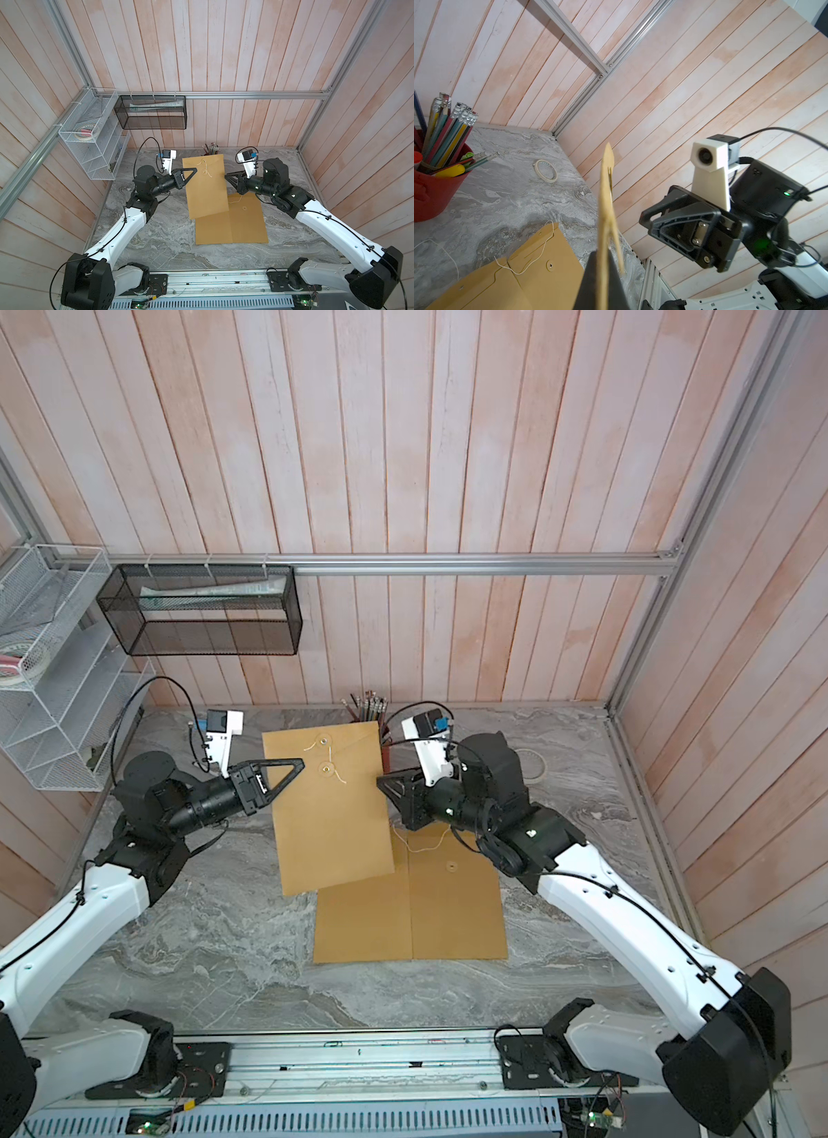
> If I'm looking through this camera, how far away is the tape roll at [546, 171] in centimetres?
59.3
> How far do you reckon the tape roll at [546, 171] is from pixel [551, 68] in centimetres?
33.6
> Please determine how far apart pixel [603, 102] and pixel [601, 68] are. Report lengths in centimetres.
14.2
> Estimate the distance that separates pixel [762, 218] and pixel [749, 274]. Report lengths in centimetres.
65.4
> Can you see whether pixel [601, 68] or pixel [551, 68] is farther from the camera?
pixel [601, 68]
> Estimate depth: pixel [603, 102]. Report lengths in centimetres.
80.8
